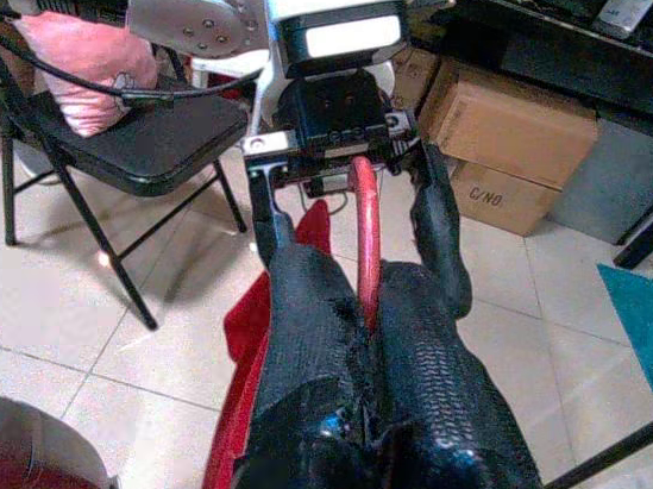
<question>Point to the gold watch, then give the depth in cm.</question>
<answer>I'd need a view that shows the gold watch, and this one doesn't.</answer>
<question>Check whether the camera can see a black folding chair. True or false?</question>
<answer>true</answer>
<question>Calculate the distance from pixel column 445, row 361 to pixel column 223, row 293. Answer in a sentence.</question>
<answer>They're about 116.4 cm apart.</answer>
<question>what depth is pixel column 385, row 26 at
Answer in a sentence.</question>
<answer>It's about 14.7 cm away.</answer>
